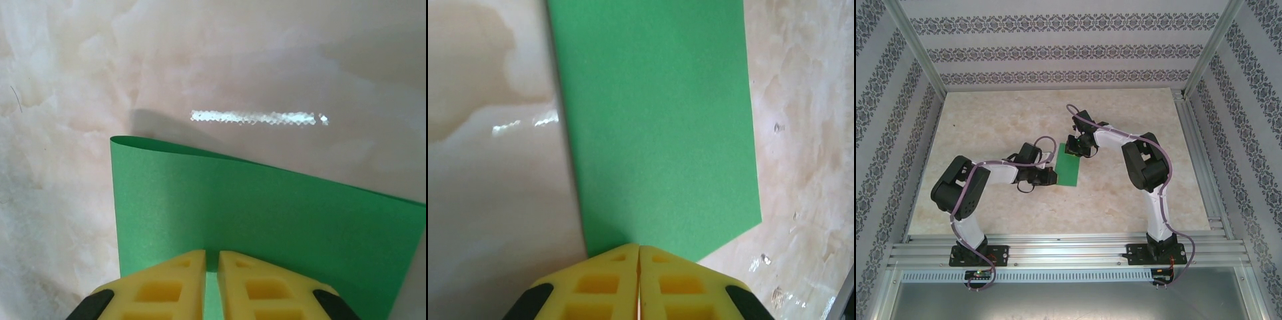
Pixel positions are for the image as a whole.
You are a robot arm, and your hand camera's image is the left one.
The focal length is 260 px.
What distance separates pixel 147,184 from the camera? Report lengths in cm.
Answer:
Close to 9.2 cm.
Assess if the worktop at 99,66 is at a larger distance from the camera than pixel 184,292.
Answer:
yes
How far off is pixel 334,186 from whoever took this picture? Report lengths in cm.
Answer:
6.7 cm, roughly.
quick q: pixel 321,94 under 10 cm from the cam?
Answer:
yes
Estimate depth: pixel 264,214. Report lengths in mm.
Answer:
It's about 78 mm away.
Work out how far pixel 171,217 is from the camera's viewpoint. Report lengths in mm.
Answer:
92 mm, roughly.
